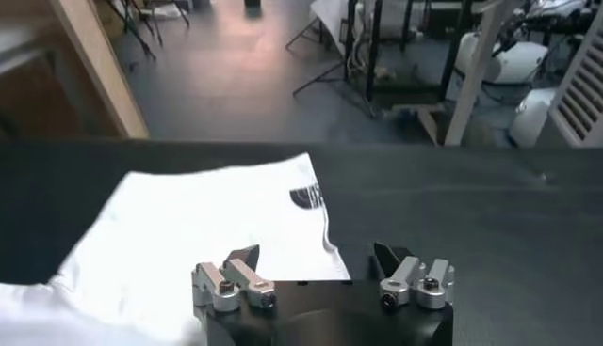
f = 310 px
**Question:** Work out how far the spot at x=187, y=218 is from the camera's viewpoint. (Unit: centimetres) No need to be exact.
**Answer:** ~25 cm.

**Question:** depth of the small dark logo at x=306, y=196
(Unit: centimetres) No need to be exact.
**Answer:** ~27 cm.

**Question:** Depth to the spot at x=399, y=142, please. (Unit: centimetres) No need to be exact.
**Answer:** ~171 cm.

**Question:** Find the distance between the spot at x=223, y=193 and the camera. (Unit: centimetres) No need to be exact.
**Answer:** ~27 cm.

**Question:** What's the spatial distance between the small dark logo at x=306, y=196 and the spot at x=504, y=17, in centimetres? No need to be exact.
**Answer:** ~134 cm.

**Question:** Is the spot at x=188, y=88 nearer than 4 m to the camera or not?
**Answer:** Yes.

